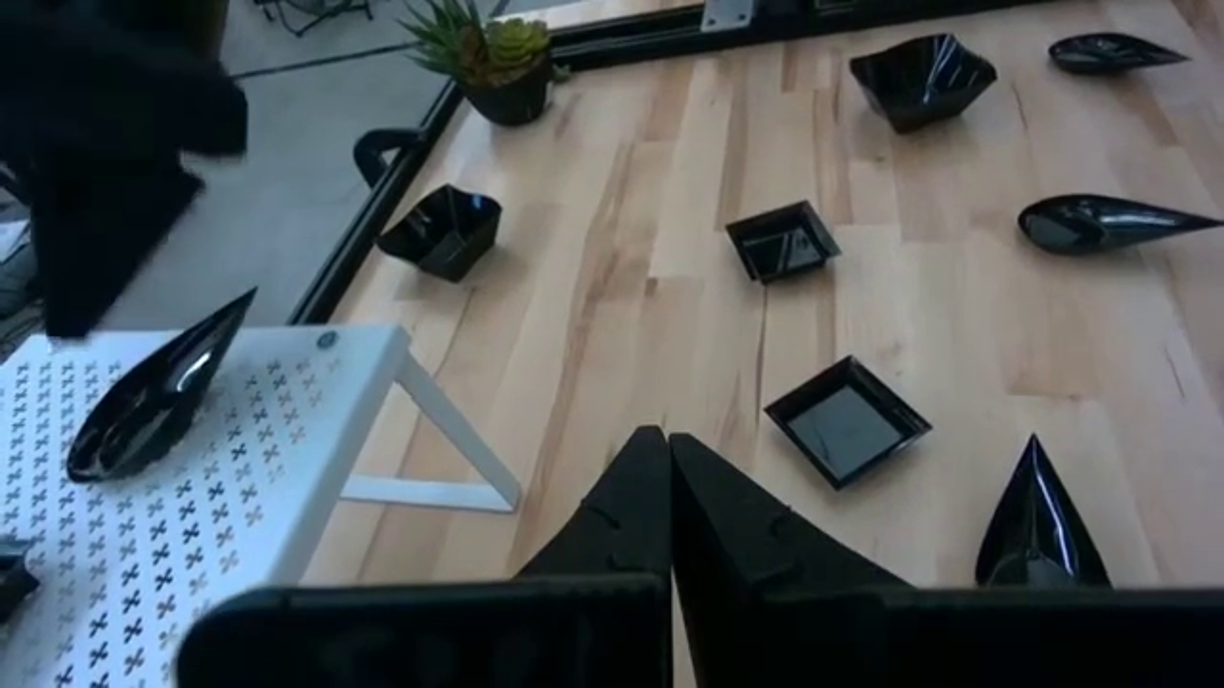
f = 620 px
### Tell me: the small square plate @ 844,417 or the small green plant @ 486,56, which is nearer the camera?
the small square plate

### Grasp planning: width of the small square plate @ 844,417?
5.9 cm

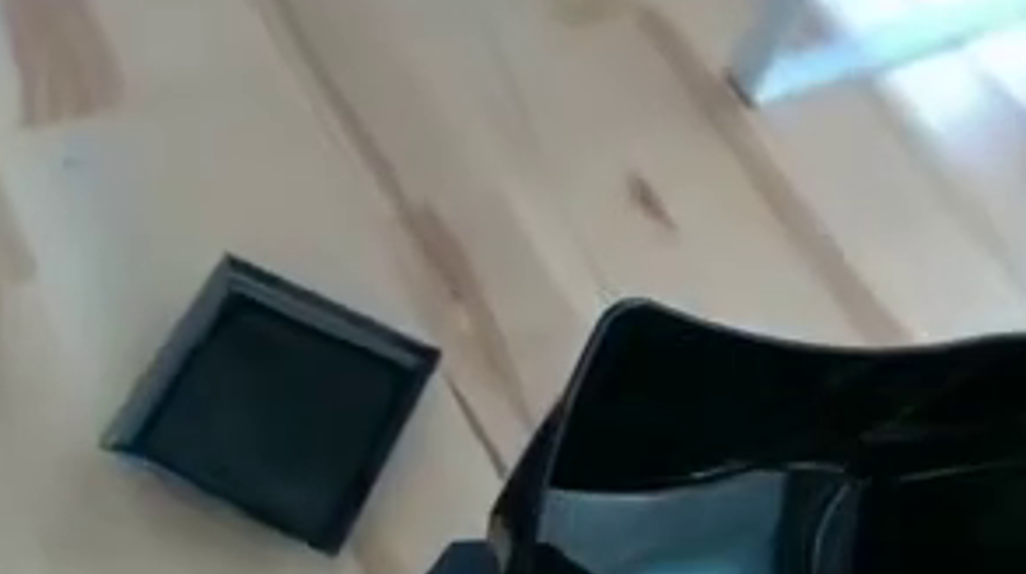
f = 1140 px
### Grasp planning: width of the square black plate @ 278,386?
6.3 cm

